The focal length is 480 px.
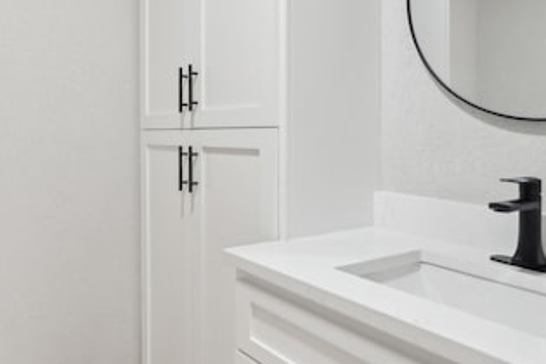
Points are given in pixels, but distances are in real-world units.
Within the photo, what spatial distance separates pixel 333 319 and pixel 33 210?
1.31m

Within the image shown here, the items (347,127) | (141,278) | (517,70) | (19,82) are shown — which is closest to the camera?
(517,70)

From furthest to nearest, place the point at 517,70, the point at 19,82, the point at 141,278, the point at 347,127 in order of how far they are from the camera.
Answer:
the point at 141,278, the point at 19,82, the point at 347,127, the point at 517,70

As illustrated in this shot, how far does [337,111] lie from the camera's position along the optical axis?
135 cm

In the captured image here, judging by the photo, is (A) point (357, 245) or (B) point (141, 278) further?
(B) point (141, 278)

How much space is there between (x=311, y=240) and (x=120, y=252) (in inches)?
39.8

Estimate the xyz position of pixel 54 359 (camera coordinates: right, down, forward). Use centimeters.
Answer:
(-84, 67, 183)

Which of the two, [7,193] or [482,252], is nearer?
[482,252]

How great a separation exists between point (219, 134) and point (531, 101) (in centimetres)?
82

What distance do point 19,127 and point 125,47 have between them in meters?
0.54

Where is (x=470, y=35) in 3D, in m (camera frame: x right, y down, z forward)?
(0.49, -0.38, 1.24)

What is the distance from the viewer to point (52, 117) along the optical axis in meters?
1.74

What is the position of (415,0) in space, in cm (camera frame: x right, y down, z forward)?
(39, -51, 133)

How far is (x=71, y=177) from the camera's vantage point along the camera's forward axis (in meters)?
1.82

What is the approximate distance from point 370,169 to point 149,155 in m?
0.90

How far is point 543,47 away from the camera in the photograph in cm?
112

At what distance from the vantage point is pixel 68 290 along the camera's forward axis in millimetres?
1842

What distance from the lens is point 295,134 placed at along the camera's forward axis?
1256 millimetres

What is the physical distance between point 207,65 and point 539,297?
105 centimetres

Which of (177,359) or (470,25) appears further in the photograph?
(177,359)

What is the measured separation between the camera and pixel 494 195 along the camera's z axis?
1.23m

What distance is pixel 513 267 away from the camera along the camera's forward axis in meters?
1.08

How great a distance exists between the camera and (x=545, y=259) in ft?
3.54
